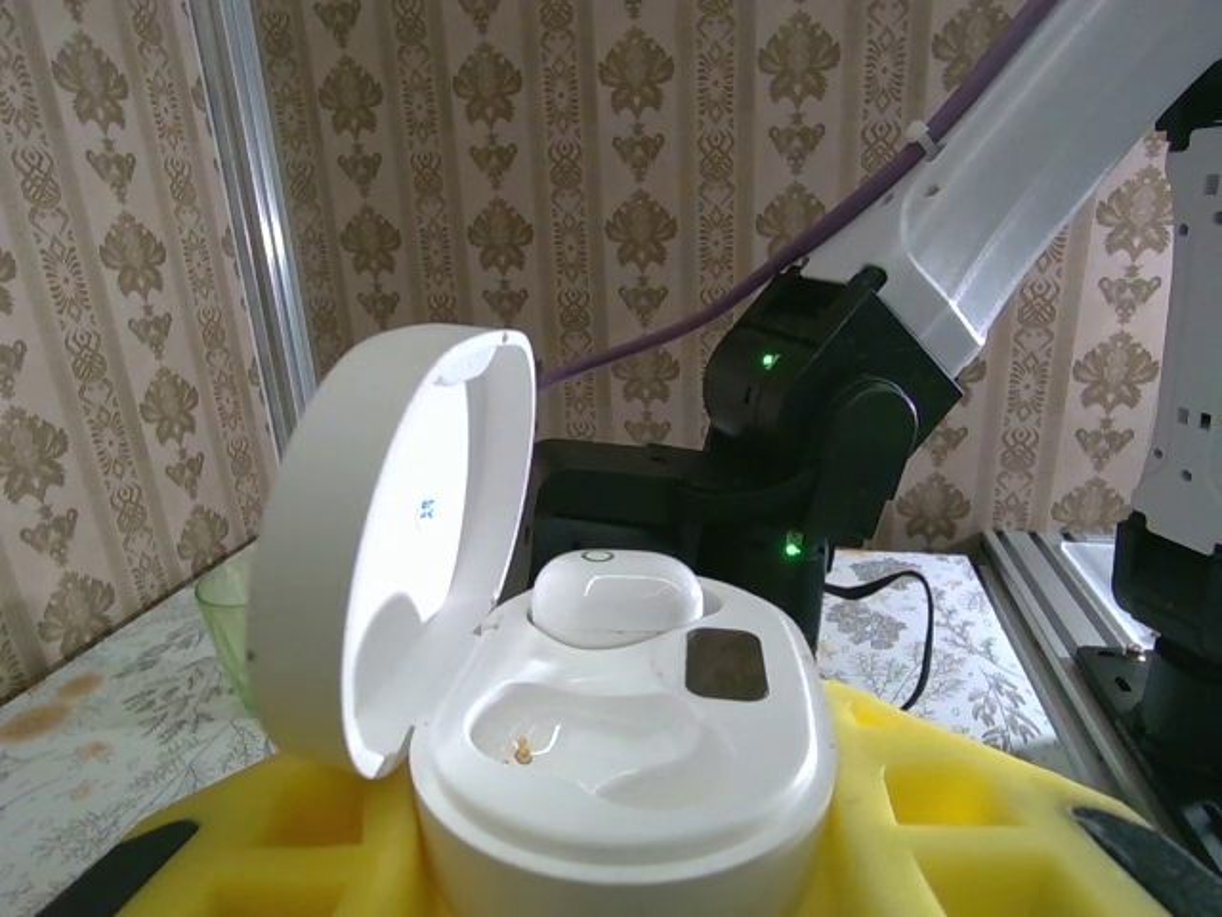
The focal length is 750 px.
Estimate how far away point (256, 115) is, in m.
0.73
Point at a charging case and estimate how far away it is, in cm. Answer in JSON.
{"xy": [652, 774], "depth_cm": 6.4}
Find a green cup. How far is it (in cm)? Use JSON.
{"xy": [222, 591], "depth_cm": 49.4}
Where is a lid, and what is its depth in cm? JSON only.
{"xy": [333, 591], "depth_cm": 5.3}
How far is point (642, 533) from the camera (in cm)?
25.9
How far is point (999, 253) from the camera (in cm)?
26.0
